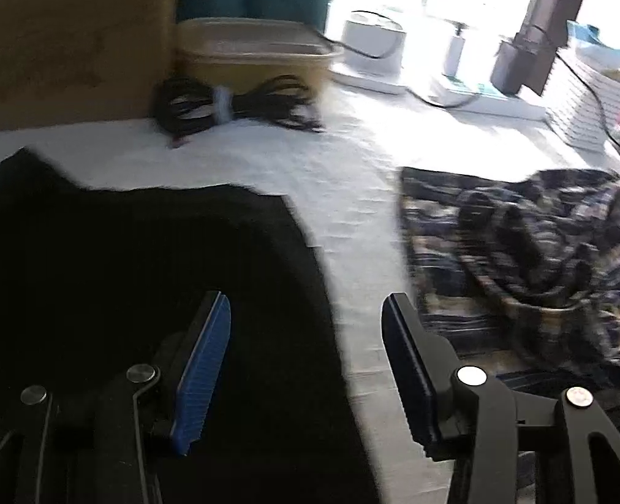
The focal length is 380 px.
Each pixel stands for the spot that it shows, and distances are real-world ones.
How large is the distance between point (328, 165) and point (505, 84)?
307 millimetres

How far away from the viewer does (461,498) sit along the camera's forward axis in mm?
50

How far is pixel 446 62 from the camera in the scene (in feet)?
1.377

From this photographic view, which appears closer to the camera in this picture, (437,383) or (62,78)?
(437,383)

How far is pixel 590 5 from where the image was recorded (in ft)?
1.302

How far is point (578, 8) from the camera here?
37.9 centimetres

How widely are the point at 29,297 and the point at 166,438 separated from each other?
154mm

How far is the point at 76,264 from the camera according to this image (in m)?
0.182

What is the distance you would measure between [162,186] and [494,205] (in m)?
0.230

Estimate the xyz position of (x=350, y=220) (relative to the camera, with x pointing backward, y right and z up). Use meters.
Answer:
(-0.266, 0.028, 0.022)

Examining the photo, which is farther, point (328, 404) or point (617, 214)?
point (617, 214)

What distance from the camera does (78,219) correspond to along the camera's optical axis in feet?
0.649

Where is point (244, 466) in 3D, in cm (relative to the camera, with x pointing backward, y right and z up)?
(-14.4, -2.8, -9.5)

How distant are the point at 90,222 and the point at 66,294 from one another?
0.050 meters

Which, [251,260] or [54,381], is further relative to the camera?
[251,260]

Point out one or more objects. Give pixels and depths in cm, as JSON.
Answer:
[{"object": "tan lidded plastic container", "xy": [255, 53], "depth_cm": 30.1}]

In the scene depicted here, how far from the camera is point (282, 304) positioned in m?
0.197

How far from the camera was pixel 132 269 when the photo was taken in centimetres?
19.1
